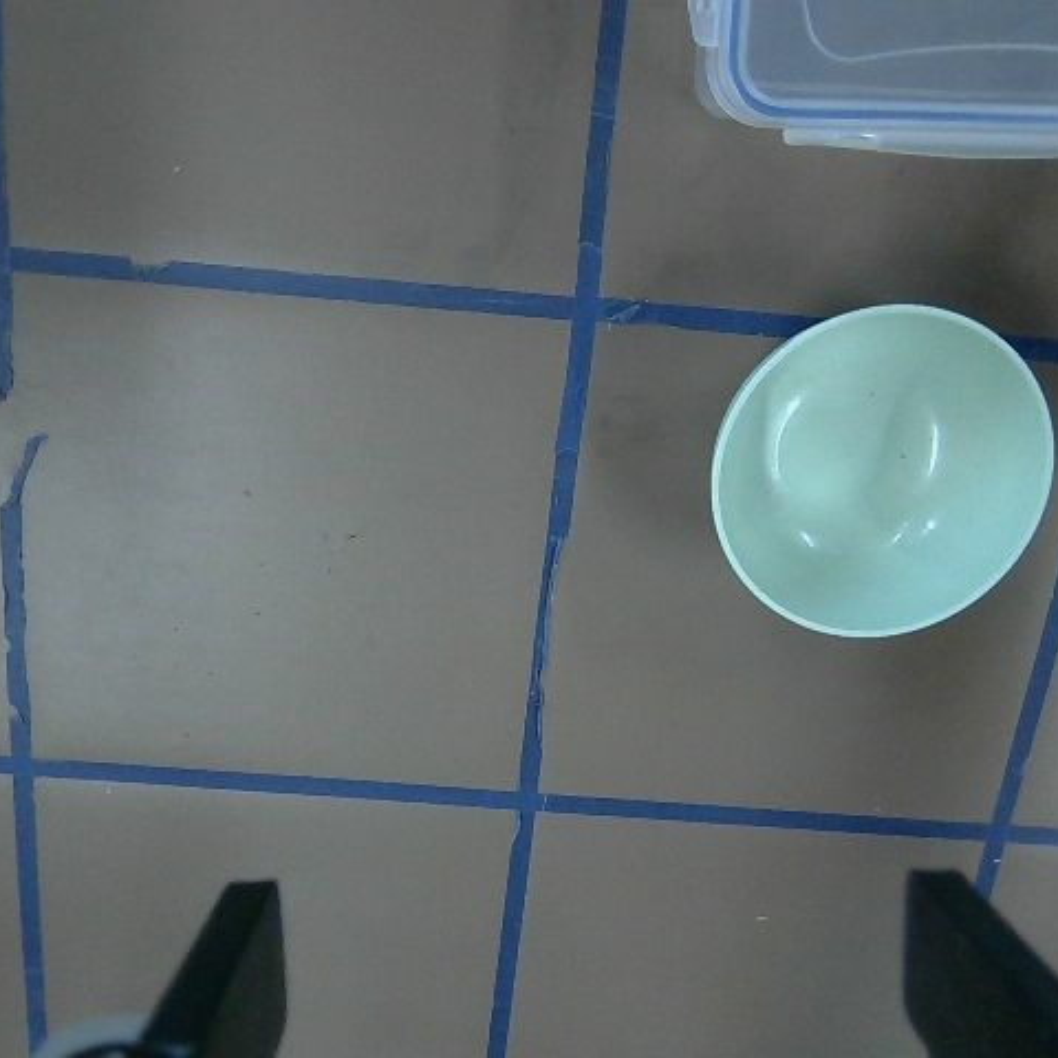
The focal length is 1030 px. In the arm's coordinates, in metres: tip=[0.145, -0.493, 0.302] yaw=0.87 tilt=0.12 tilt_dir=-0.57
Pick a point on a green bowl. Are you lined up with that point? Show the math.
Green bowl: pixel (887, 450)
Spot straight below the gripper: (527, 499)
Error right in the picture ≈ 0.159 m
Error up in the picture ≈ 0.020 m
Picture right, in the arm's axes = (cos(yaw), sin(yaw)) = (cos(0.87), sin(0.87)) = (0.645, 0.764)
Picture up, in the arm's axes = (-sin(yaw), cos(yaw)) = (-0.764, 0.645)
Move = error right · picture right + error up · picture up = 0.159 · (0.645, 0.764) + 0.020 · (-0.764, 0.645) = (0.087, 0.134) m
Target = tip + move = (0.145, -0.493) + (0.087, 0.134) = (0.232, -0.359) m
Distance to move = √(0.087² + 0.134²) = 0.160 m
Lined up (within 0.02 m)? 0.160 ≥ 0.02, so no
